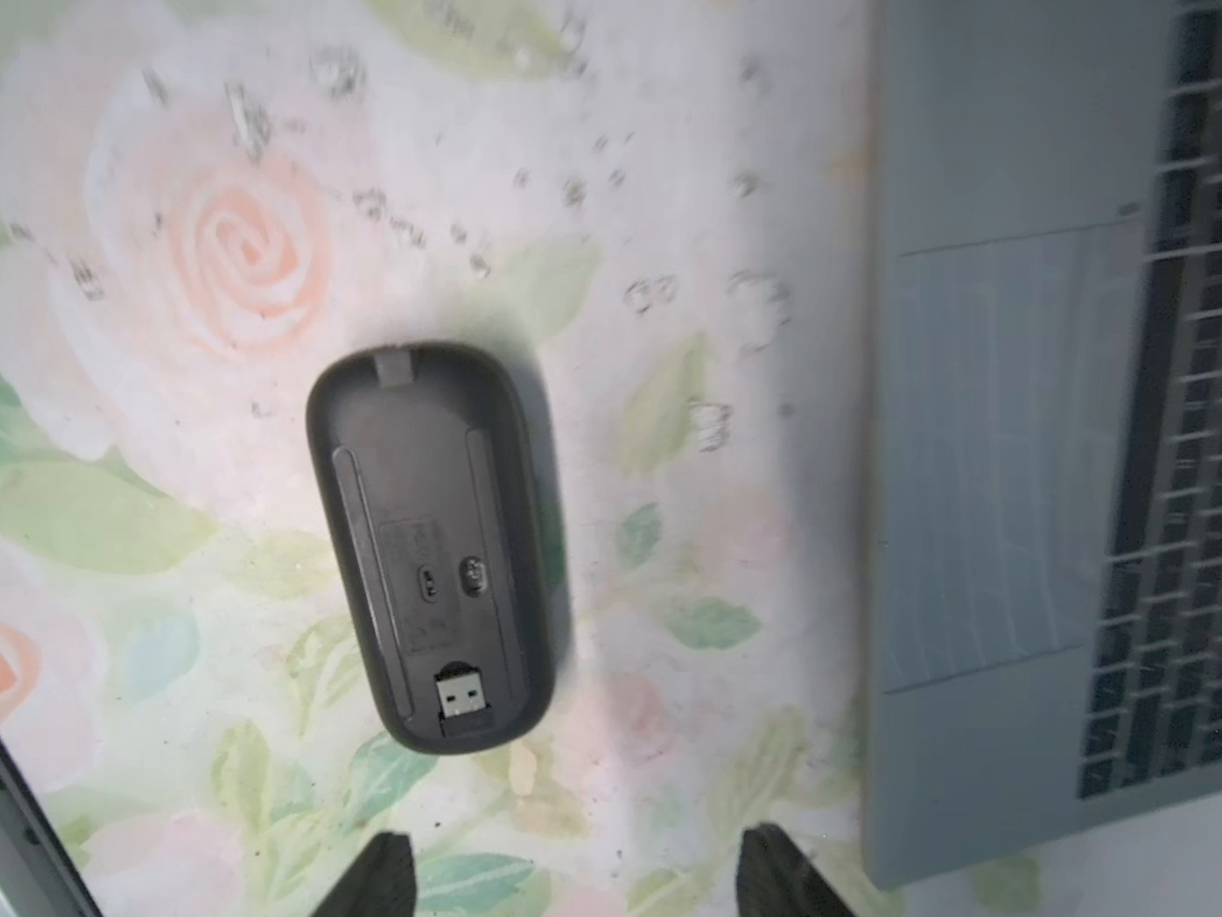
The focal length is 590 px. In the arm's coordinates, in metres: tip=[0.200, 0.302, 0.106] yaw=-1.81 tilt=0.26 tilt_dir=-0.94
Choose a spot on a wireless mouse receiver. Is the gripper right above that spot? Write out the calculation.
Wireless mouse receiver: pixel (463, 697)
Where the gripper would land: (518, 636)
Error right in the picture ≈ -0.016 m
Error up in the picture ≈ -0.017 m
Picture right, in the arm's axes = (cos(yaw), sin(yaw)) = (cos(-1.81), sin(-1.81)) = (-0.237, -0.972)
Picture up, in the arm's axes = (-sin(yaw), cos(yaw)) = (0.972, -0.237)
Move = error right × picture right + error up × picture up = -0.016 × (-0.237, -0.972) + (-0.017) × (0.972, -0.237) = (-0.013, 0.020) m
New position = tip + move = (0.200, 0.302) + (-0.013, 0.020) = (0.187, 0.322) m
Length of the move = √((-0.013)² + 0.020²) = 0.024 m
Lined up (within 0.02 m)? 0.024 ≥ 0.02, so no
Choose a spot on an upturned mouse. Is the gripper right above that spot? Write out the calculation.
Upturned mouse: pixel (441, 479)
Where the gripper would land: (518, 636)
Error right in the picture ≈ -0.020 m
Error up in the picture ≈ 0.043 m
Picture right, in the arm's axes = (cos(yaw), sin(yaw)) = (cos(-1.81), sin(-1.81)) = (-0.237, -0.972)
Picture up, in the arm's axes = (-sin(yaw), cos(yaw)) = (0.972, -0.237)
Move = error right × picture right + error up × picture up = -0.020 × (-0.237, -0.972) + 0.043 × (0.972, -0.237) = (0.047, 0.009) m
New position = tip + move = (0.200, 0.302) + (0.047, 0.009) = (0.247, 0.311) m
Length of the move = √(0.047² + 0.009²) = 0.048 m
Lined up (within 0.02 m)? 0.048 ≥ 0.02, so no
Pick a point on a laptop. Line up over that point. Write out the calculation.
Laptop: pixel (1002, 444)
Where the gripper would land: (518, 636)
Error right in the picture ≈ 0.162 m
Error up in the picture ≈ 0.045 m
Picture right, in the arm's axes = (cos(yaw), sin(yaw)) = (cos(-1.81), sin(-1.81)) = (-0.237, -0.972)
Picture up, in the arm's axes = (-sin(yaw), cos(yaw)) = (0.972, -0.237)
Move = error right × picture right + error up × picture up = 0.162 × (-0.237, -0.972) + 0.045 × (0.972, -0.237) = (0.005, -0.168) m
New position = tip + move = (0.200, 0.302) + (0.005, -0.168) = (0.205, 0.134) m
Length of the move = √(0.005² + (-0.168)²) = 0.168 m
Already lined up (within 0.02 m)? 0.168 ≥ 0.02, so no
